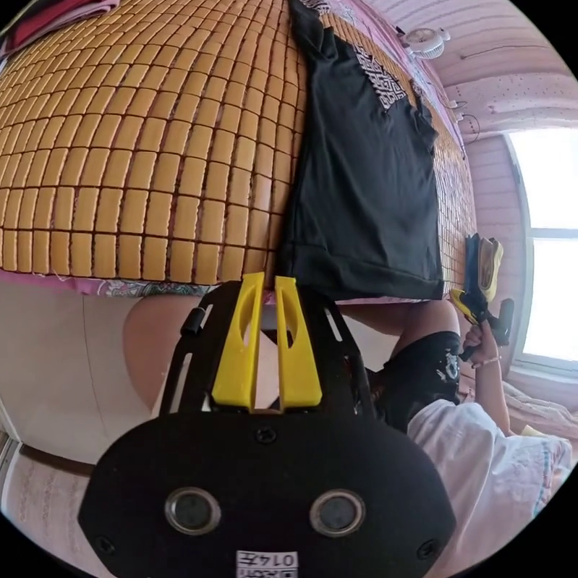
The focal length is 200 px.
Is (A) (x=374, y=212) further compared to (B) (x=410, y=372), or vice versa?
(B) (x=410, y=372)

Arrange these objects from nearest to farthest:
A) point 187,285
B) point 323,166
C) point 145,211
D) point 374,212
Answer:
point 145,211 < point 187,285 < point 323,166 < point 374,212

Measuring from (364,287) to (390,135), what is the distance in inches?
15.17

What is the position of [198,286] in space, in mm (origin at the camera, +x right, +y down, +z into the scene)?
(-106, -3, 226)

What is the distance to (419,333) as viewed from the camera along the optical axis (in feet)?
1.877

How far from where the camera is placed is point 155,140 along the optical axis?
0.515ft

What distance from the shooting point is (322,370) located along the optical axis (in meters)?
0.073

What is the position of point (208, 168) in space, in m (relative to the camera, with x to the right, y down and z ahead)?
(-0.089, -0.135, 0.193)

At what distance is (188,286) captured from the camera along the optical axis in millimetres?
220

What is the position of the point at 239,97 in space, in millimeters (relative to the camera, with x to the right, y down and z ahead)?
(-62, -258, 194)

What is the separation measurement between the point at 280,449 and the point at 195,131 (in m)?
0.282

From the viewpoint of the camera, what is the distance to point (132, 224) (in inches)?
6.39

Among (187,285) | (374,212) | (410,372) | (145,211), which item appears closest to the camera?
(145,211)

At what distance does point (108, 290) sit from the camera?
185mm

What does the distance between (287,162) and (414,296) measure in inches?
17.45

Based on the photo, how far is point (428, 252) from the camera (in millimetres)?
498

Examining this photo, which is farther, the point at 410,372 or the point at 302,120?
the point at 410,372

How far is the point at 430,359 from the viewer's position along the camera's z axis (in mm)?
469

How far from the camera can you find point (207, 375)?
66 mm

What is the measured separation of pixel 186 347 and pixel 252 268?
17.2cm

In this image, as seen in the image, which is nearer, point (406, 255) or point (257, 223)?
point (257, 223)

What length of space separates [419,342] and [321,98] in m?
0.664

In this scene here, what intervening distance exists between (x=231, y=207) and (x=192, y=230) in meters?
0.052
